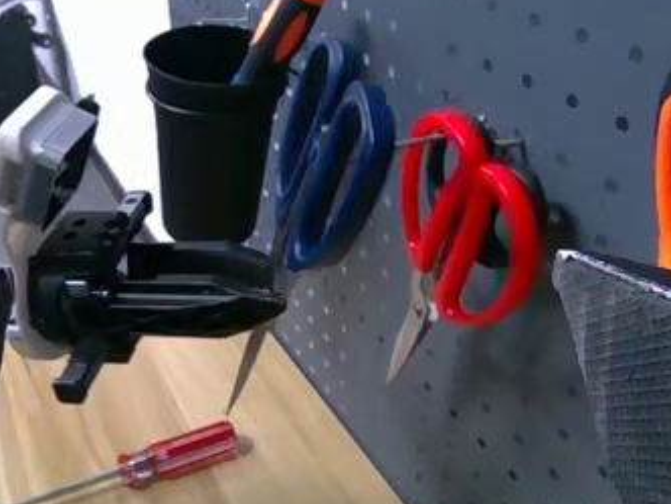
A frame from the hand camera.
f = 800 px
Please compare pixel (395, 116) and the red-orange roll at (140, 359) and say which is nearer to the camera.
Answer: not visible
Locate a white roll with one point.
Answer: not in view
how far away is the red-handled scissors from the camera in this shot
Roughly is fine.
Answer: approx. 341 mm
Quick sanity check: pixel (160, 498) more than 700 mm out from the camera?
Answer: no
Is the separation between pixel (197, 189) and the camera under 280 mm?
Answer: no
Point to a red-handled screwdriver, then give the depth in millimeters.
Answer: (134, 470), 527 mm
